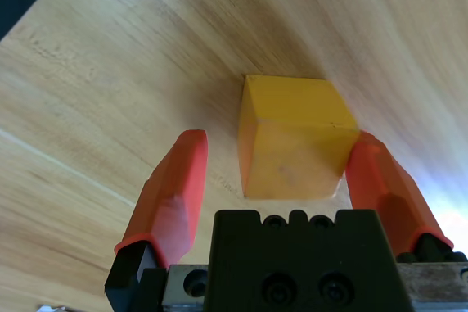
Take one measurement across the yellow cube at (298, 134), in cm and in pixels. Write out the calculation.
True size ≈ 5.3 cm
Endpoints: (294, 198), (302, 78)
Apparent size = √((302 − 294)² + (198 − 78)²) = 120 px
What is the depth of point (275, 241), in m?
0.074
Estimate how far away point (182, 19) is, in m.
0.126
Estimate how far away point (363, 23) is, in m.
0.139
